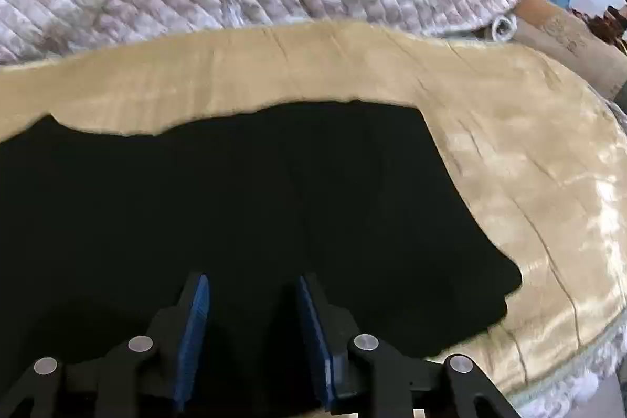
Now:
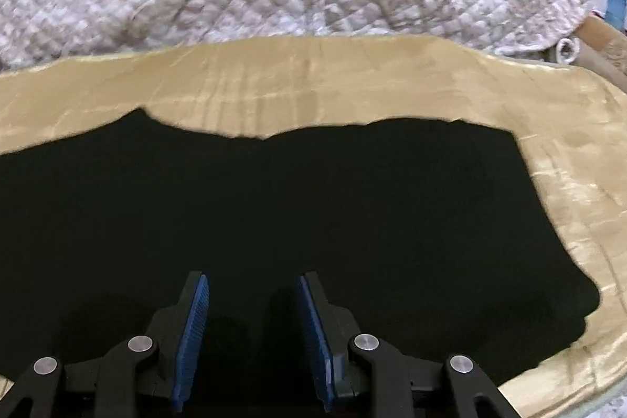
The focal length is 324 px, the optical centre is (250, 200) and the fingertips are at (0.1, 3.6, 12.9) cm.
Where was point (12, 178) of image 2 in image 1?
out of view
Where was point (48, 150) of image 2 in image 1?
out of view
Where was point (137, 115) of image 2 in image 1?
[46, 121]
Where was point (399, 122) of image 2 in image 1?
[289, 107]
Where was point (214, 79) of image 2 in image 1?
[122, 79]
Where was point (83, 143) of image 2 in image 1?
[0, 152]
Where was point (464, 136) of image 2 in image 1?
[360, 115]
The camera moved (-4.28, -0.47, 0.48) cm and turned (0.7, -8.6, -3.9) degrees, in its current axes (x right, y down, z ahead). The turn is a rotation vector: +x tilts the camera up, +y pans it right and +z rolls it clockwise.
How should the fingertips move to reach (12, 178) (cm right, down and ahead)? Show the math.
Same point in image 1: out of view, so can't triangulate
Depth by eye ≈ 23.2 cm
Right of the camera ≈ -21.3 cm
Down from the camera ≈ -2.0 cm
Offset = (right, down, depth) - fingertips = (-21.3, -2.0, 23.2) - (0.1, 3.6, 12.9) = (-21.4, -5.6, 10.3) cm
Would the fingertips close on that exact spot? no
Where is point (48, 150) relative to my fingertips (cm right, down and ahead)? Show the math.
Same point in image 1: out of view, so can't triangulate
Depth by eye ≈ 25.4 cm
Right of the camera ≈ -18.7 cm
Down from the camera ≈ -4.6 cm
Offset = (right, down, depth) - fingertips = (-18.7, -4.6, 25.4) - (0.1, 3.6, 12.9) = (-18.8, -8.2, 12.5) cm
Would the fingertips close on that exact spot? no
